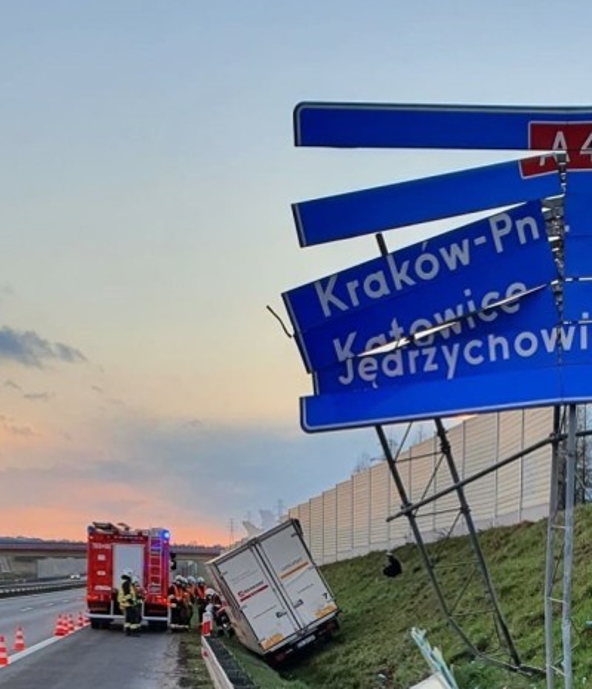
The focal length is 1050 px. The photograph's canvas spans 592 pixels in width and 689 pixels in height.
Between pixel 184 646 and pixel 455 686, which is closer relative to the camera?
pixel 455 686

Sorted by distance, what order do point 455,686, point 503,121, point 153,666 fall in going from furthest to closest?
1. point 153,666
2. point 455,686
3. point 503,121

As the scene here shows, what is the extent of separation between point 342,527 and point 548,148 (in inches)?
1412

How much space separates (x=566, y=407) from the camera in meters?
10.2

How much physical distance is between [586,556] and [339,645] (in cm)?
852

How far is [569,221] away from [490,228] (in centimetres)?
72

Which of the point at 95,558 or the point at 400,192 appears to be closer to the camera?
the point at 400,192

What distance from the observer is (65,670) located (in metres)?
18.6

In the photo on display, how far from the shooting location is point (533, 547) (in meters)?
22.3

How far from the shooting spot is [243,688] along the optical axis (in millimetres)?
10168

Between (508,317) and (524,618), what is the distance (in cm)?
893

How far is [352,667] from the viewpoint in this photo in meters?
20.7

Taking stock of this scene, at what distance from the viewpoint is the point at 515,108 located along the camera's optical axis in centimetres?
957

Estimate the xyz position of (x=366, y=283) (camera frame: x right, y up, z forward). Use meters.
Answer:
(0.65, 0.57, 9.74)

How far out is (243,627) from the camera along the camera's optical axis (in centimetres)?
2489

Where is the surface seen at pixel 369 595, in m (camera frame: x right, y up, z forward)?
(2.09, -7.18, 29.48)

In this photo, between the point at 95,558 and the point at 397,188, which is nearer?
the point at 397,188

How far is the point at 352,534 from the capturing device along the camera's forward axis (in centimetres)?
4232

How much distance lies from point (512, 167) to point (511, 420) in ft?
59.2

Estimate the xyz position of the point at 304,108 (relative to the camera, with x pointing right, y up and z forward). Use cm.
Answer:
(8, 213, 964)

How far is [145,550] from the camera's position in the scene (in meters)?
33.3

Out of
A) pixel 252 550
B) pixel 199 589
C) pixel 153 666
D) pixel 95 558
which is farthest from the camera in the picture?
pixel 199 589

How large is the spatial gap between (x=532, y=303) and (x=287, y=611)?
1667 cm
